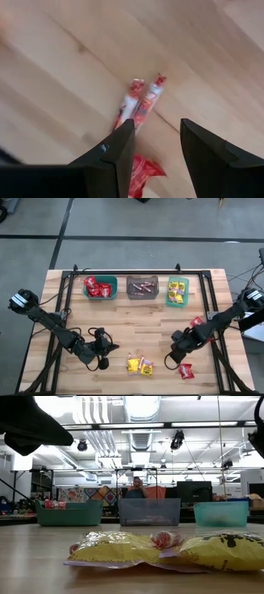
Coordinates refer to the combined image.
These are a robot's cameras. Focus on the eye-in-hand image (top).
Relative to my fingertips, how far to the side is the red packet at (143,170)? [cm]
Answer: left: 1.2 cm
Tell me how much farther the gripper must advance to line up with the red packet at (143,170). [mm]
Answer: approximately 46 mm
